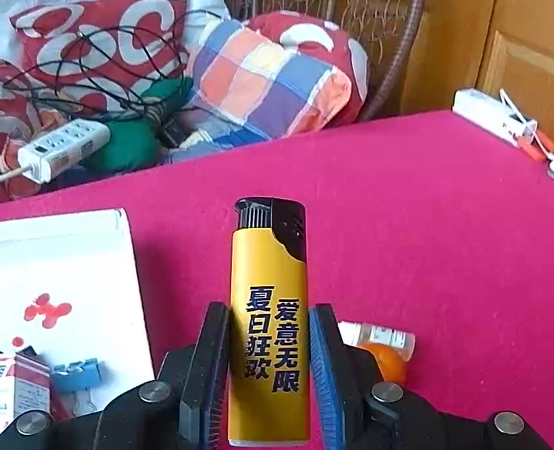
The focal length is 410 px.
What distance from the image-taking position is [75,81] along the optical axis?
67.4 centimetres

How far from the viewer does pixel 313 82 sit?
0.537 meters

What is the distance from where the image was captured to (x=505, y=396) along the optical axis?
250 millimetres

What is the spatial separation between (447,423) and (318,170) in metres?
0.415

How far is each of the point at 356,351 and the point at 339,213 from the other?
0.321 m

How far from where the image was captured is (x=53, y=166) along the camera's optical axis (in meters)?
0.411

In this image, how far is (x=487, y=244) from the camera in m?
0.391

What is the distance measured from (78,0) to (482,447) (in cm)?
97.9

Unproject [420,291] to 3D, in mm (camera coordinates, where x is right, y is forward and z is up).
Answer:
(125, 334, -58)

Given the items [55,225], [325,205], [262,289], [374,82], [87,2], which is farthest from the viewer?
[87,2]

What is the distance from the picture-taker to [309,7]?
766 mm

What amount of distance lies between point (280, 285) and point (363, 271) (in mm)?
242

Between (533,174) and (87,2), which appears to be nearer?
(533,174)

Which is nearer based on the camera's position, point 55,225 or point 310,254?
point 55,225

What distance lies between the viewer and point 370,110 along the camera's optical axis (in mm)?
606

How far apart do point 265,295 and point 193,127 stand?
0.568 meters

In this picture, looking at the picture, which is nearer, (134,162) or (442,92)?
(134,162)

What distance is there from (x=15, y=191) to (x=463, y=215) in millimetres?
520

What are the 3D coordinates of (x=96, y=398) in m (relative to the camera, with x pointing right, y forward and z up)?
(-0.116, 0.228, -0.113)

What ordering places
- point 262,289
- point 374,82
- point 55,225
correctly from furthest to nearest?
1. point 374,82
2. point 55,225
3. point 262,289

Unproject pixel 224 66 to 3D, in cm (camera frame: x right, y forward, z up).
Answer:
(-9.0, 65.7, 27.2)

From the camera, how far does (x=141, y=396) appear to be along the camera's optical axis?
77 mm

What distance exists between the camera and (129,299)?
0.299 metres
